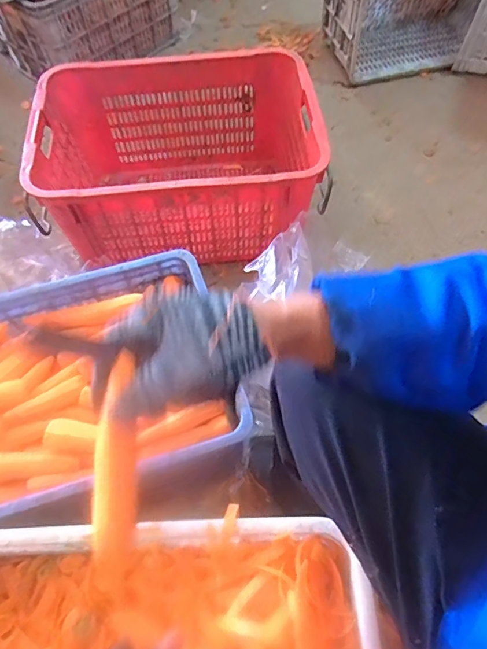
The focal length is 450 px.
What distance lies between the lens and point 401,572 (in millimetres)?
401

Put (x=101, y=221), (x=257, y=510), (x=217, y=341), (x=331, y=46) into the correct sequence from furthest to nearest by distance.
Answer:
(x=331, y=46) → (x=101, y=221) → (x=257, y=510) → (x=217, y=341)

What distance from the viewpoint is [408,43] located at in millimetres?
1696

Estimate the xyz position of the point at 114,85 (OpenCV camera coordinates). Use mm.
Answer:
(-324, -601, 1122)

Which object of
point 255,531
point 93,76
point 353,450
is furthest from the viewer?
point 93,76

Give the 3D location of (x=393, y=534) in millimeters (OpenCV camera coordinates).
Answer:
(136, 190, 403)

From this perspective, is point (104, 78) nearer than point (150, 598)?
No

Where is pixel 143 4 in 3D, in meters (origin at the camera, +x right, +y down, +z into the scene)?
(-0.340, -1.088, 1.519)

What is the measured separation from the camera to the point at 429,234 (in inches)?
47.39

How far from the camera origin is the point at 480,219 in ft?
4.019

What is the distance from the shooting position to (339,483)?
17.06 inches

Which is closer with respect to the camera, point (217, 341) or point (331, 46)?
point (217, 341)

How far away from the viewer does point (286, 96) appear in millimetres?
1109

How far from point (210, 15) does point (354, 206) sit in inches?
46.05

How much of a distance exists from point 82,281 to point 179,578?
1.615 feet

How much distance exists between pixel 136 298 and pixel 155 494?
366 millimetres

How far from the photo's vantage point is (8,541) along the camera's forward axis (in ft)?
1.729

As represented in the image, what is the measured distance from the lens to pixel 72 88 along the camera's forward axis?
1074 mm

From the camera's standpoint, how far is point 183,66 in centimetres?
113.3

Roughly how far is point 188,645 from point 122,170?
114.9cm

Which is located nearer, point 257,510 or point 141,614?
point 141,614

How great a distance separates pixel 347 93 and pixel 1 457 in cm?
147.8

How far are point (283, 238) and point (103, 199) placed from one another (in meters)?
0.361
